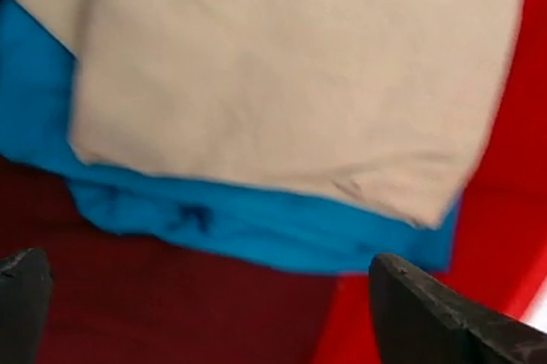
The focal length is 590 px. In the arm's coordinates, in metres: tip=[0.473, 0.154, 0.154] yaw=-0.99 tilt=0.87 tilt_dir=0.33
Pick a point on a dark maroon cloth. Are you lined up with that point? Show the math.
Dark maroon cloth: at (153, 320)
Going straight down, the gripper lands at: (151, 229)
Offset right in the image ≈ 0.002 m
Offset up in the image ≈ -0.042 m
Image right, in the arm's axes = (cos(yaw), sin(yaw)) = (cos(-0.99), sin(-0.99)) = (0.549, -0.836)
Image up, in the arm's axes = (-sin(yaw), cos(yaw)) = (0.836, 0.549)
Move = offset right × image right + offset up × image up = 0.002 × (0.549, -0.836) + (-0.042) × (0.836, 0.549) = (-0.034, -0.025) m
Goal = tip + move = (0.473, 0.154) + (-0.034, -0.025) = (0.439, 0.129) m
Distance to move = √((-0.034)² + (-0.025)²) = 0.042 m
Lined up (within 0.02 m)? 0.042 ≥ 0.02, so no
